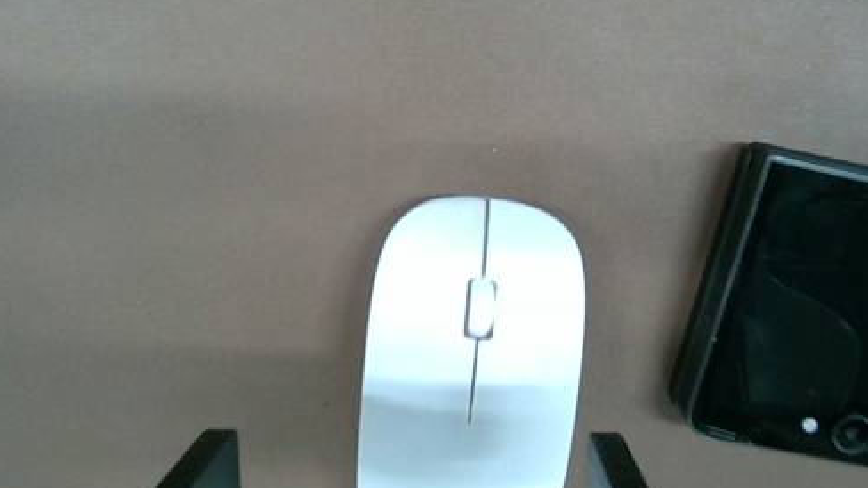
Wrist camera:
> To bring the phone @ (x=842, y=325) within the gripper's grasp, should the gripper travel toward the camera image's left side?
No.
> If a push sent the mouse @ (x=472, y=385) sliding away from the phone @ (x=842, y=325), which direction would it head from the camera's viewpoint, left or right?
Left.
